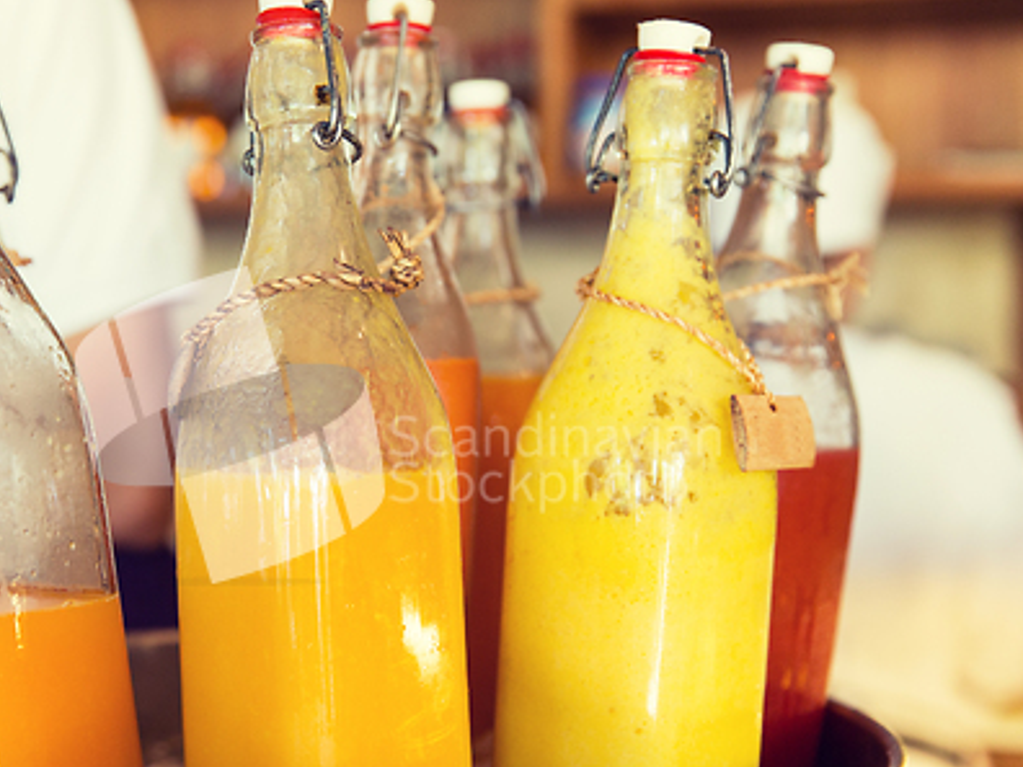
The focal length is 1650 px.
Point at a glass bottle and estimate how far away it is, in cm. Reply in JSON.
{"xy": [319, 520], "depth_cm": 49.1}
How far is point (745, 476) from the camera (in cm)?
52.3
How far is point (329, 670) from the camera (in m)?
0.49
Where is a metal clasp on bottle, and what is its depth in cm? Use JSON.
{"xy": [334, 96], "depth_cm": 49.1}
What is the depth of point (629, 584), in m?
0.52
